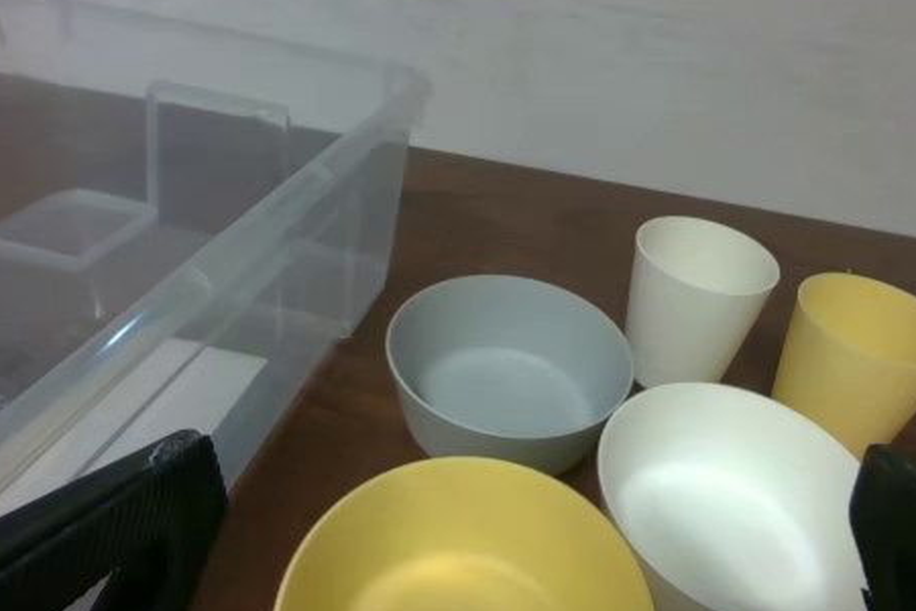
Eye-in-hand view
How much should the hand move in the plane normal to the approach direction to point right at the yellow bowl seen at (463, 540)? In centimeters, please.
Left by 2.6 cm, down by 14.2 cm.
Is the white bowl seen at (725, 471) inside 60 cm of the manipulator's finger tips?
Yes.
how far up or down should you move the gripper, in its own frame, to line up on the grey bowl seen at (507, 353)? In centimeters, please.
Down by 14.0 cm.
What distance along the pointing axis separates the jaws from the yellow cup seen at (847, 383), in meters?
0.180 m.
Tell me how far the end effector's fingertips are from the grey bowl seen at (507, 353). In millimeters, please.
287 mm.
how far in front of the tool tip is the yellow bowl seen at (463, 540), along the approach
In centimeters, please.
11.9 cm.
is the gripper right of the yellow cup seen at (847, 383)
No.
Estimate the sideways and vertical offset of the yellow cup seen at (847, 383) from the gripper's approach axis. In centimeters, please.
Right by 14.6 cm, down by 11.0 cm.
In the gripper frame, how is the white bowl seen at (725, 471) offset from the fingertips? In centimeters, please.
Right by 9.5 cm, down by 15.8 cm, forward by 17.5 cm.
